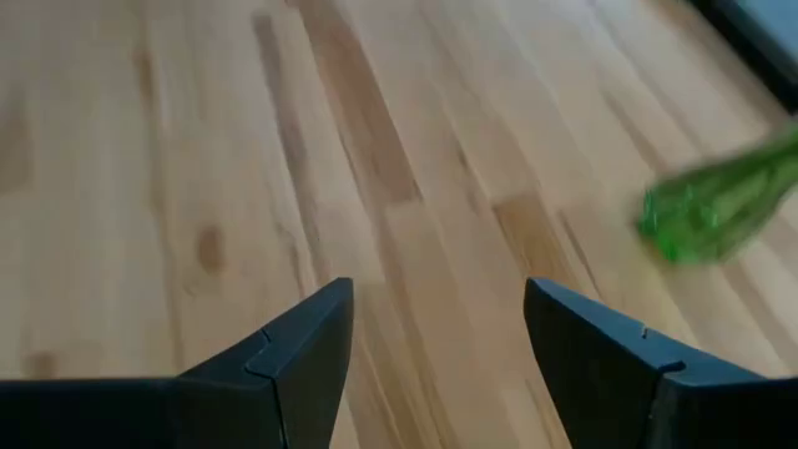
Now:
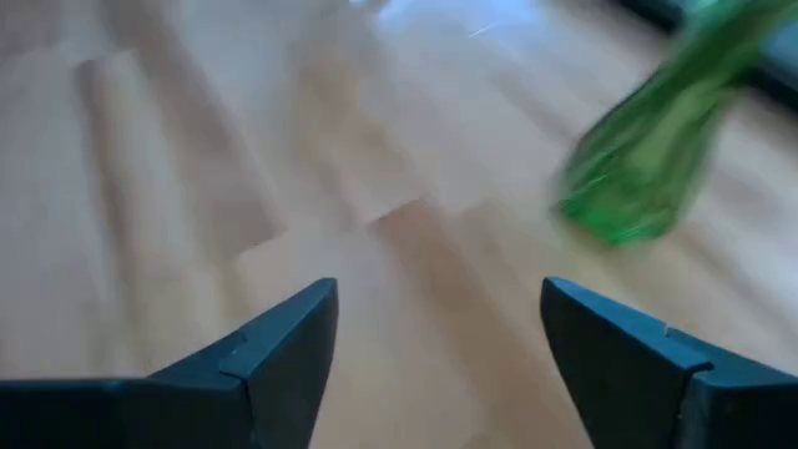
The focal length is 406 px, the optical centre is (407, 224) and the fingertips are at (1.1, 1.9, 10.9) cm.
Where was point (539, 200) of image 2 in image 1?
[622, 214]
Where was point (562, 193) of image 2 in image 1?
[643, 213]
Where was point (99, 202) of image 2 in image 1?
[278, 143]
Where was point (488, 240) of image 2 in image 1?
[574, 242]
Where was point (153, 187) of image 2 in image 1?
[321, 141]
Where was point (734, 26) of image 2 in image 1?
out of view
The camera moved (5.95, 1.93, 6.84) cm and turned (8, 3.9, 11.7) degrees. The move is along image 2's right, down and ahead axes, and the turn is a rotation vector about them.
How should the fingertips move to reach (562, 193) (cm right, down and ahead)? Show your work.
Same point in image 1: (643, 213)
Lens distortion: small
Without the rotation = (643, 213) rotated by (-8, -3.9, -11.7) degrees = (606, 226)
Disparity in x = 606 − 562 = 44 px
Pixels from centre = 606 − 407 = 199 px
Depth = (focal length × move right − pixels from centre × move ahead) / disparity = (406 × 5.95 − 199 × 6.84) / 44 = (2415.7 − 1361.16) / 44 = 1054.54 / 44 = 24.0 cm
Right of the camera = (x − centre x) × depth / focal length = (562 − 407) × 24.0 / 406 = 9.2 cm
Down from the camera = (y − centre y) × depth / focal length = (193 − 224) × 24.0 / 406 = -1.8 cm
Offset = (right, down, depth) − fingertips = (9.2, -1.8, 24.0) − (1.1, 1.9, 10.9) = (8.1, -3.7, 13.1) cm
Would the fingertips close on that exact spot? no
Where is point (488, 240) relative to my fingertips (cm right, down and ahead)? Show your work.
Same point in image 1: (574, 242)
Lens distortion: small
Without the rotation = (574, 242) rotated by (-8, -3.9, -11.7) degrees = (550, 267)
Disparity in x = 550 − 488 = 62 px
Pixels from centre = 550 − 407 = 143 px
Depth = (focal length × move right − pixels from centre × move ahead) / disparity = (406 × 5.95 − 143 × 6.84) / 62 = (2415.7 − 978.12) / 62 = 1437.58 / 62 = 23.2 cm
Right of the camera = (x − centre x) × depth / focal length = (488 − 407) × 23.2 / 406 = 4.6 cm
Down from the camera = (y − centre y) × depth / focal length = (240 − 224) × 23.2 / 406 = 0.9 cm
Offset = (right, down, depth) − fingertips = (4.6, 0.9, 23.2) − (1.1, 1.9, 10.9) = (3.5, -1.0, 12.3) cm
Would the fingertips close on that exact spot? no
